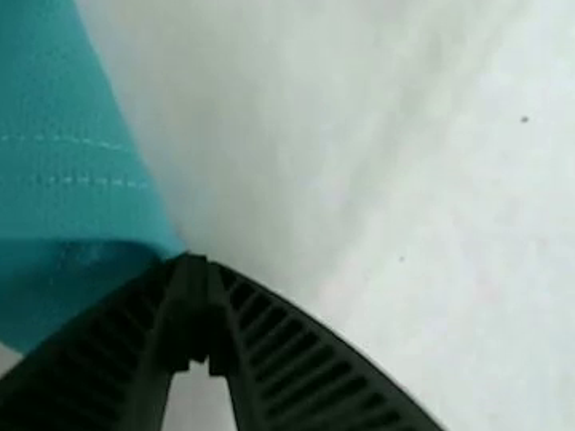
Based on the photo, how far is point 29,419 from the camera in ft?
0.287

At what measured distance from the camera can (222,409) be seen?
13.5 centimetres

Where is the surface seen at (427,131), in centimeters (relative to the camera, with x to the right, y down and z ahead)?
(2.4, -1.4, 12.4)

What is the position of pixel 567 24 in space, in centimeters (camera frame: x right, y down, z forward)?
(4.5, -3.1, 11.9)

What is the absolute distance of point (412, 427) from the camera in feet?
0.291

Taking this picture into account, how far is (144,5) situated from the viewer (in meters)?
0.120

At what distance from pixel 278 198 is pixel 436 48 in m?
0.037

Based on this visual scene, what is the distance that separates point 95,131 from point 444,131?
5.8 cm

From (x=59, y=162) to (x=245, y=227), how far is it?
0.109 ft

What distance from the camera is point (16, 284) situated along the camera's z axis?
0.395ft

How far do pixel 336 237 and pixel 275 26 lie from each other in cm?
3.8

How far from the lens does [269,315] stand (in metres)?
0.108

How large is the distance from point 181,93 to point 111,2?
20 mm

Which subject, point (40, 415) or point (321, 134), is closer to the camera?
point (40, 415)

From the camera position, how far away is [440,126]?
12.3cm

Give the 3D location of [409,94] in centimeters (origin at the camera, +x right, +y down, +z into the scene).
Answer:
(2.1, -2.0, 12.2)

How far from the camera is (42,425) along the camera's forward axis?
0.285 feet

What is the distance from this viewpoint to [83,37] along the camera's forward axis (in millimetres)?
113

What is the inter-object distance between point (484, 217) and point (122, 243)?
0.062 m

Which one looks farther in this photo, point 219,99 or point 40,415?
point 219,99
